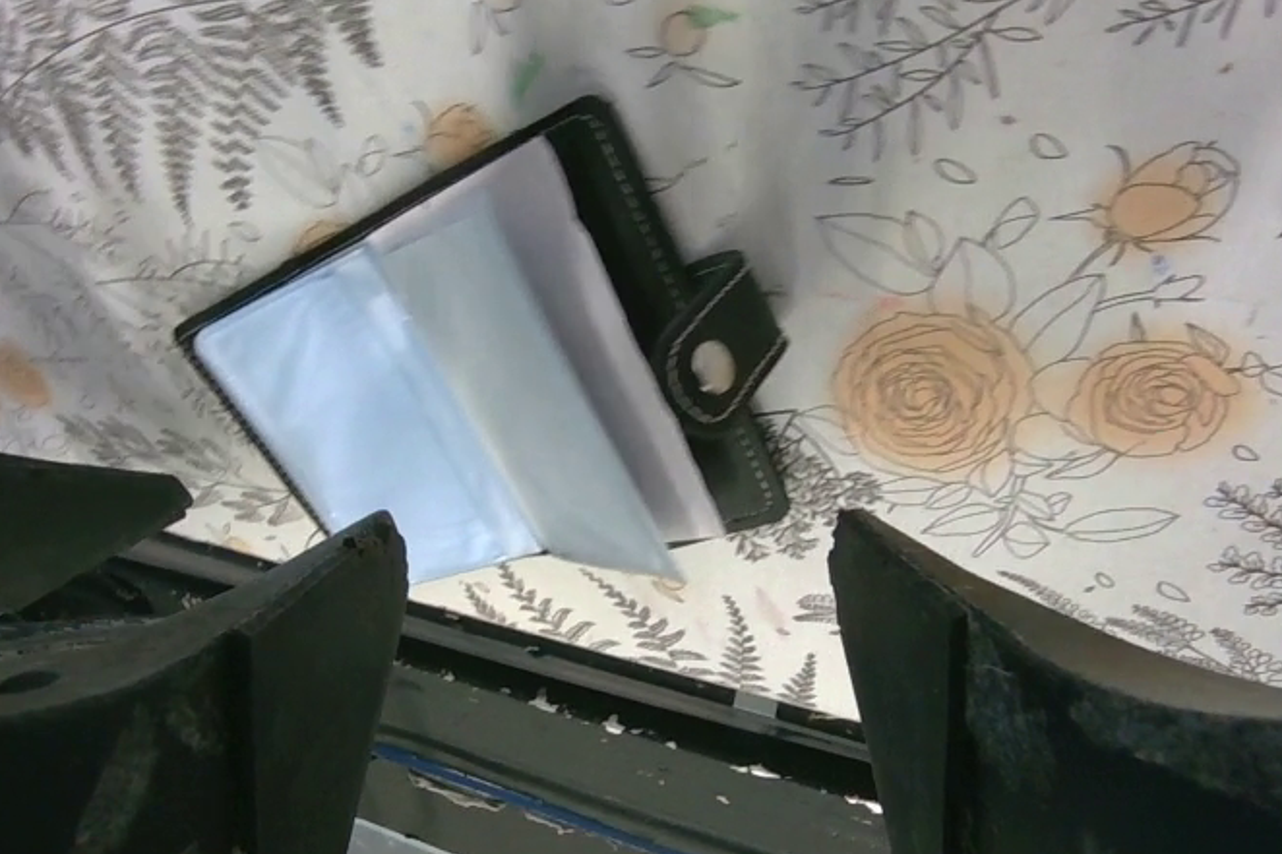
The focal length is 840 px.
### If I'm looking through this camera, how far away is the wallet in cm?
20.2 cm

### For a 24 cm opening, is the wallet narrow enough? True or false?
True

